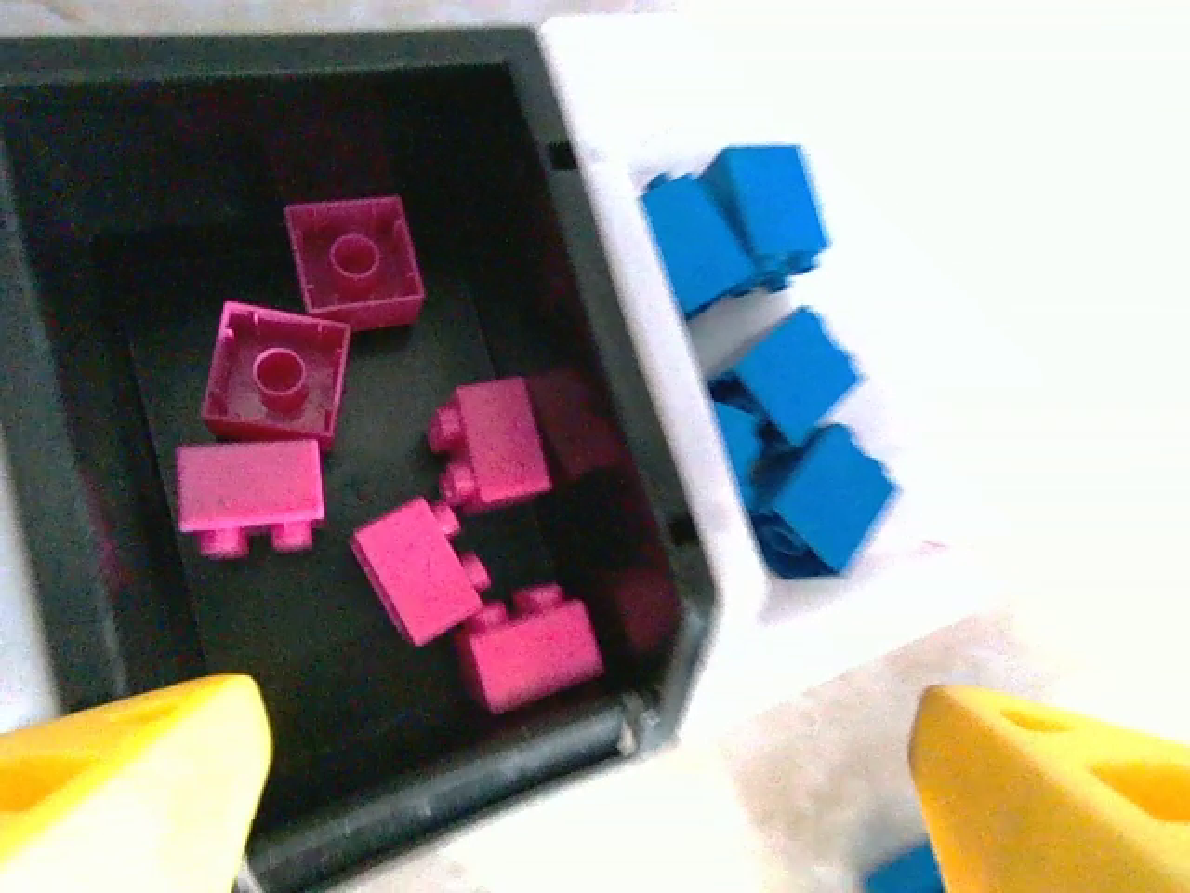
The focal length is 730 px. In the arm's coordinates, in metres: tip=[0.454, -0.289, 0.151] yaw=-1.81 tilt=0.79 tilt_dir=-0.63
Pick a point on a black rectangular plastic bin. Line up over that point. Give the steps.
Black rectangular plastic bin: pixel (47, 467)
Spot straight below the gripper: (425, 680)
Offset right in the picture ≈ -0.079 m
Offset up in the picture ≈ 0.037 m
Picture right, in the arm's axes = (cos(yaw), sin(yaw)) = (cos(-1.81), sin(-1.81)) = (-0.237, -0.972)
Picture up, in the arm's axes = (-sin(yaw), cos(yaw)) = (0.972, -0.237)
Move = offset right × picture right + offset up × picture up = -0.079 × (-0.237, -0.972) + 0.037 × (0.972, -0.237) = (0.055, 0.068) m
New position = tip + move = (0.454, -0.289) + (0.055, 0.068) = (0.509, -0.221) m
Distance to move = √(0.055² + 0.068²) = 0.087 m
Lined up before moving (within 0.02 m)? 0.087 ≥ 0.02, so no
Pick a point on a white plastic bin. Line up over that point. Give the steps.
White plastic bin: pixel (614, 244)
Spot straight below the gripper: (425, 680)
Offset right in the picture ≈ 0.022 m
Offset up in the picture ≈ 0.098 m
Picture right, in the arm's axes = (cos(yaw), sin(yaw)) = (cos(-1.81), sin(-1.81)) = (-0.237, -0.972)
Picture up, in the arm's axes = (-sin(yaw), cos(yaw)) = (0.972, -0.237)
Move = offset right × picture right + offset up × picture up = 0.022 × (-0.237, -0.972) + 0.098 × (0.972, -0.237) = (0.090, -0.045) m
New position = tip + move = (0.454, -0.289) + (0.090, -0.045) = (0.544, -0.334) m
Distance to move = √(0.090² + (-0.045)²) = 0.101 m
Lined up before moving (within 0.02 m)? 0.101 ≥ 0.02, so no
